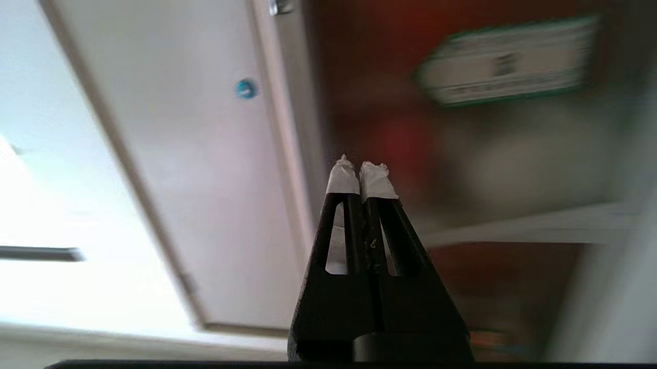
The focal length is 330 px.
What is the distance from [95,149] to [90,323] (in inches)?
41.89

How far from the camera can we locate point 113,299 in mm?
1444

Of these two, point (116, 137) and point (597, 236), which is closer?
point (597, 236)

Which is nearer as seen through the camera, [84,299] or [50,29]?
[50,29]

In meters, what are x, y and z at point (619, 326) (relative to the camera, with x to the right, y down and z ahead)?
(0.654, 0.318, 0.739)

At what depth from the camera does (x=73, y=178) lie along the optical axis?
1.099 metres

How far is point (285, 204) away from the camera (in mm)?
1028

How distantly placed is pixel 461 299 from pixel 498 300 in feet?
0.284

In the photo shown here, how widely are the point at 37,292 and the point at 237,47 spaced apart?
1594 mm

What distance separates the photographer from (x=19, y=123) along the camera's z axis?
3.359 feet

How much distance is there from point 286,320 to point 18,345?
1.585m

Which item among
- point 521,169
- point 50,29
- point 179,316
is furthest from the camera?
point 179,316

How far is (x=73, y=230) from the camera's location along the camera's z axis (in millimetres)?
1243

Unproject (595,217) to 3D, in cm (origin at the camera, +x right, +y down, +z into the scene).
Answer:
(51.6, 6.2, 63.6)

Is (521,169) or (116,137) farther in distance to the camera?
(116,137)

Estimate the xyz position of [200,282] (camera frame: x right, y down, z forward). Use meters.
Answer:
(-0.513, 0.385, 1.312)

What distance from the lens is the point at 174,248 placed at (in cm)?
123.6

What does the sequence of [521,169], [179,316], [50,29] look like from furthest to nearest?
[179,316] → [50,29] → [521,169]

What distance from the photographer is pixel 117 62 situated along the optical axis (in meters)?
0.886

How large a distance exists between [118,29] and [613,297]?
133.7cm

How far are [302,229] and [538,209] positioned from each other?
0.650 meters

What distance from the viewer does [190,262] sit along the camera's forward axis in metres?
1.258

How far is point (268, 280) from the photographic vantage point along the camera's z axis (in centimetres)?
122.9
